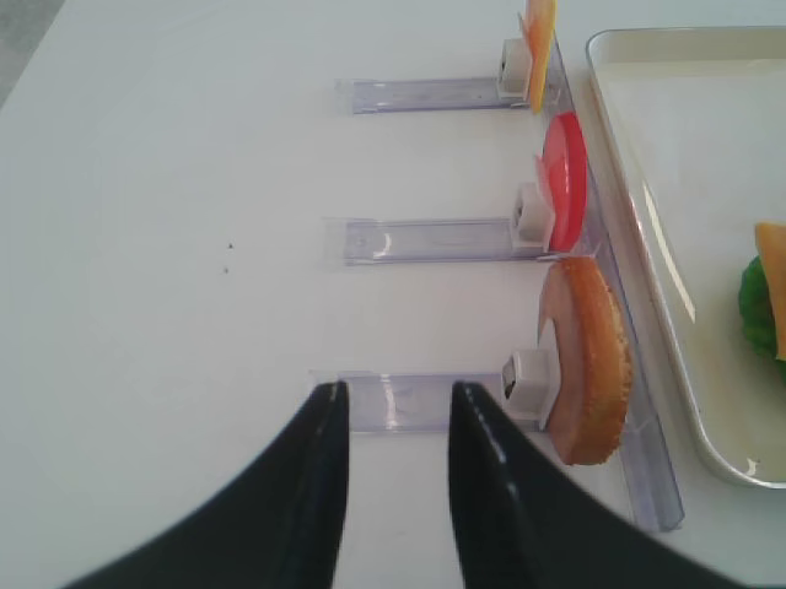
**fingertips—the bun at <577, 297> distance?**
Approx. 13.2 centimetres.

